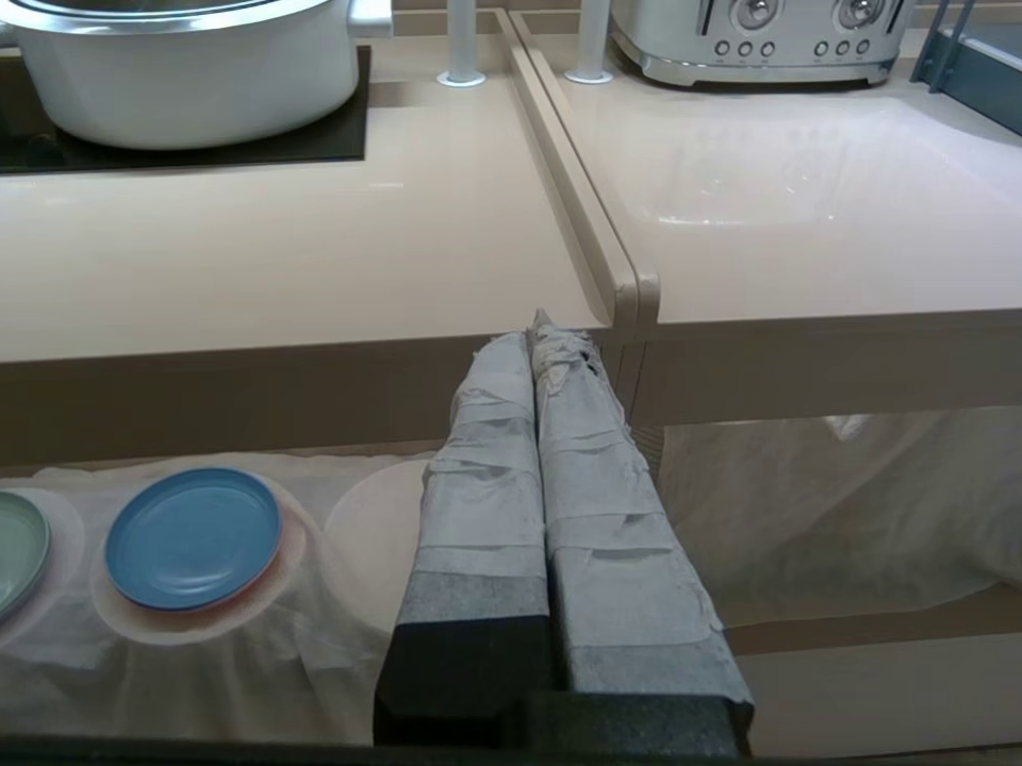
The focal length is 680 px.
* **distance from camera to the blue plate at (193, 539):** 81.7 cm
